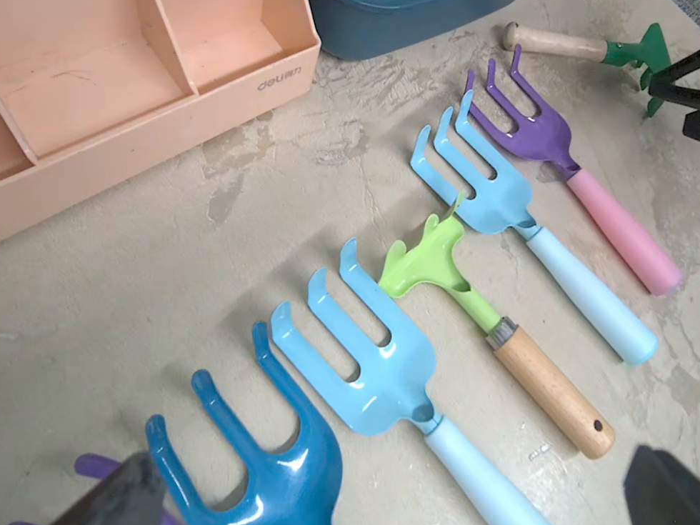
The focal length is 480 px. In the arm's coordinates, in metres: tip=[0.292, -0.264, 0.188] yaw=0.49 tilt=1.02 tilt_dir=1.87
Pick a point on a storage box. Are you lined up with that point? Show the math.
Storage box: pixel (50, 43)
Spot straight below the gripper: (304, 489)
Error right in the image ~ -0.150 m
Error up in the image ~ 0.181 m
Image right, in the arm's axes = (cos(yaw), sin(yaw)) = (cos(0.49), sin(0.49)) = (0.882, 0.471)
Image up, in the arm's axes = (-sin(yaw), cos(yaw)) = (-0.471, 0.882)
Move = error right * image right + error up * image up = -0.150 * (0.882, 0.471) + 0.181 * (-0.471, 0.882) = (-0.218, 0.089) m
Target = tip + move = (0.292, -0.264) + (-0.218, 0.089) = (0.074, -0.175) m
Length of the move = sqrt((-0.218)**2 + 0.089**2) = 0.235 m
Lined up (within 0.02 m)? 0.235 >= 0.02, so no
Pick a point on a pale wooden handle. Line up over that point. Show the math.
Pale wooden handle: pixel (521, 356)
Spot straight below the gripper: (304, 489)
Error right in the image ~ 0.117 m
Error up in the image ~ 0.064 m
Image right, in the arm's axes = (cos(yaw), sin(yaw)) = (cos(0.49), sin(0.49)) = (0.882, 0.471)
Image up, in the arm's axes = (-sin(yaw), cos(yaw)) = (-0.471, 0.882)
Move = error right * image right + error up * image up = 0.117 * (0.882, 0.471) + 0.064 * (-0.471, 0.882) = (0.073, 0.112) m
Target = tip + move = (0.292, -0.264) + (0.073, 0.112) = (0.365, -0.152) m
Length of the move = sqrt(0.073**2 + 0.112**2) = 0.134 m
Lined up before the move (within 0.02 m)? 0.134 >= 0.02, so no
